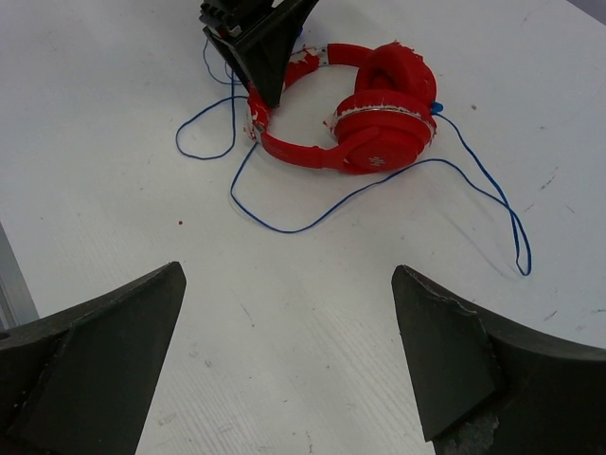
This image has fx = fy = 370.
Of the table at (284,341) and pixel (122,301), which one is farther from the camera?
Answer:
table at (284,341)
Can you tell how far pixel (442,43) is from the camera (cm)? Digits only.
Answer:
44
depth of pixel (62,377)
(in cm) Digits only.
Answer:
7
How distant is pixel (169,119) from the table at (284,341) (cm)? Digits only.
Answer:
27
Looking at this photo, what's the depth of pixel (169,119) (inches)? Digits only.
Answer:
16
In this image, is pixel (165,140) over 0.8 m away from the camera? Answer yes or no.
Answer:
no
